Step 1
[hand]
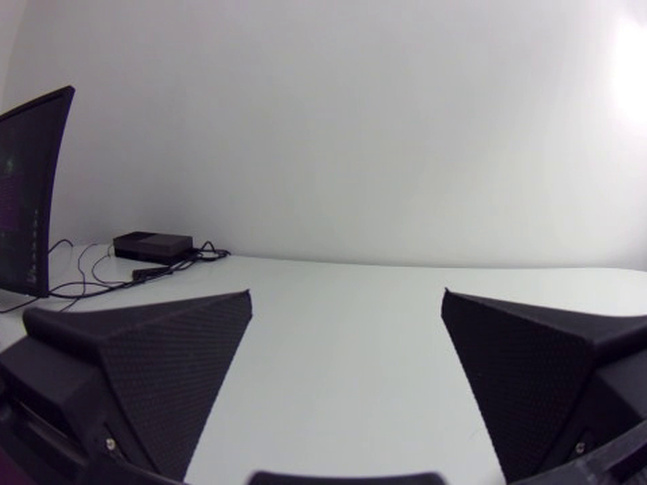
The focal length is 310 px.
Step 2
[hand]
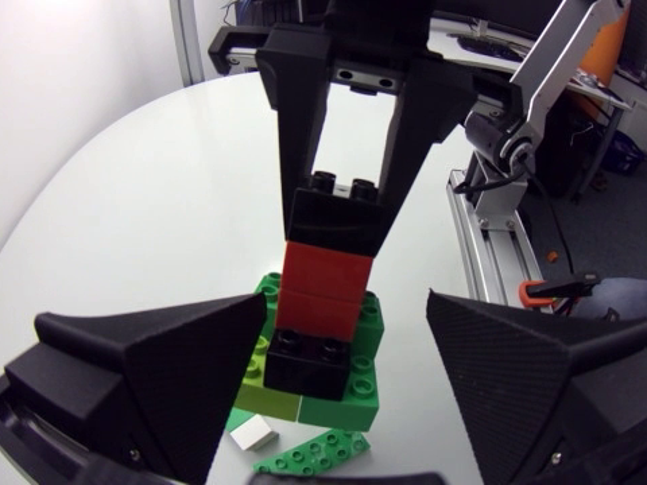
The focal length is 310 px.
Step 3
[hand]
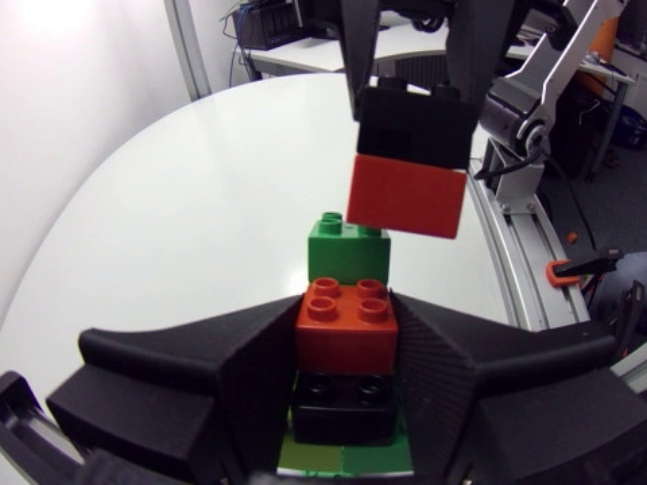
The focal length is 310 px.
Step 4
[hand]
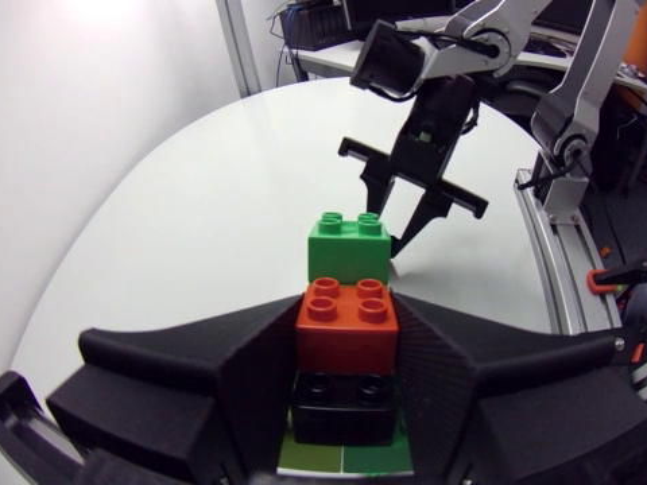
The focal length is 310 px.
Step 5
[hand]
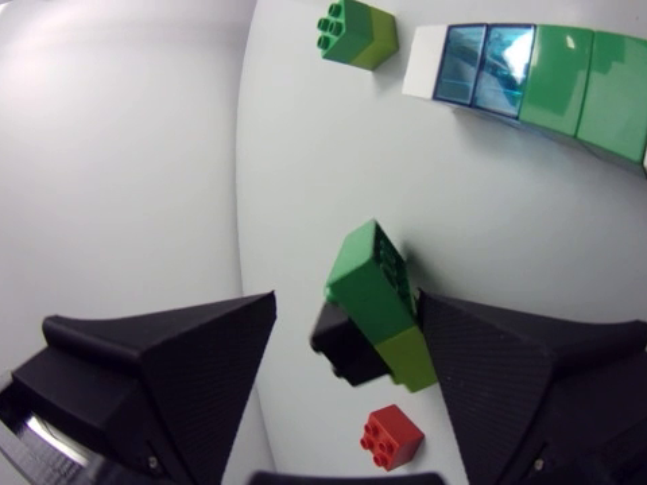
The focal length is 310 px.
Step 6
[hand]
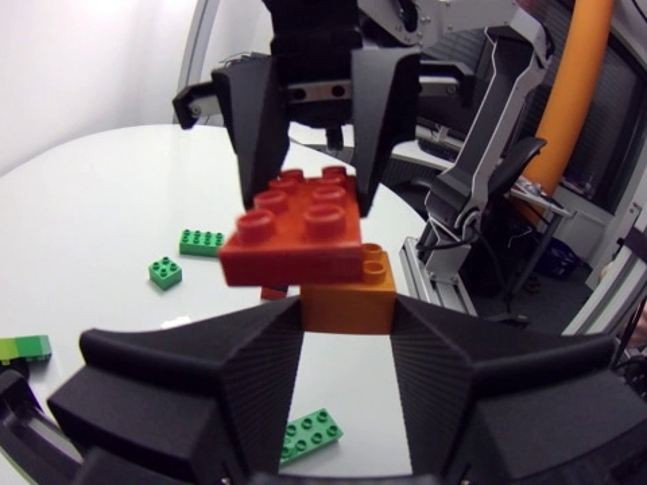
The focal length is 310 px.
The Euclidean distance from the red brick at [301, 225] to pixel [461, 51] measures 2635 millimeters.
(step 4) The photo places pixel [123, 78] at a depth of 614 millimeters.
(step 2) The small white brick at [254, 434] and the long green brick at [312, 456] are 50 millimeters apart.
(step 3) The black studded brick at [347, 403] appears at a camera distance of 81 millimeters.
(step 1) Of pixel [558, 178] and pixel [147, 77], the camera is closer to pixel [558, 178].
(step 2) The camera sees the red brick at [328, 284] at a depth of 112 millimeters.
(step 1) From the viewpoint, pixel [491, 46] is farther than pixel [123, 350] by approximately 557 millimeters.
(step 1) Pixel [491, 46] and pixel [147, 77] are 1047 millimeters apart.
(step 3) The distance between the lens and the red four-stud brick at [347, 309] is 98 millimeters.
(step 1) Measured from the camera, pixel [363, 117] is 717 millimeters away.
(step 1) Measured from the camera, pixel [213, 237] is 872 millimeters away.
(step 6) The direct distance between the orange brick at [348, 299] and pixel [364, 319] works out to 9 millimeters.
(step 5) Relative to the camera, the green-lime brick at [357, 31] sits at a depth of 143 millimeters.
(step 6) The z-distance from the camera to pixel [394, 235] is 600 millimeters.
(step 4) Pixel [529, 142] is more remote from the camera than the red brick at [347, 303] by 383 millimeters.
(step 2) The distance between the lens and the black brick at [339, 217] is 104 millimeters.
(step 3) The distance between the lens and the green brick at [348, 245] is 115 millimeters.
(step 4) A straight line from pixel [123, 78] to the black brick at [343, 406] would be 909 millimeters long.
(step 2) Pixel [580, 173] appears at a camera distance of 1304 millimeters.
